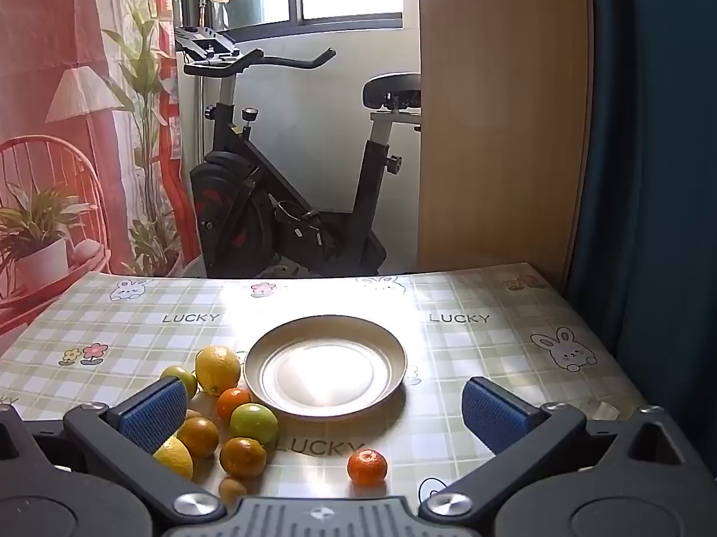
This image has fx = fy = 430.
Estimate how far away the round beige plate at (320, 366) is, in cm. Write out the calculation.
True size ≈ 19.5 cm
Opposite edges: (244, 366), (406, 366)
Size in pixels = 406 − 244 = 162 px
Distance from the camera = focal length × true size / size in pixels = 430 × 19.5 / 162 = 51.8 cm
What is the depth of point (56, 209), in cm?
83.4
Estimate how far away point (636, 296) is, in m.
0.47
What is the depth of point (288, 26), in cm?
152.3
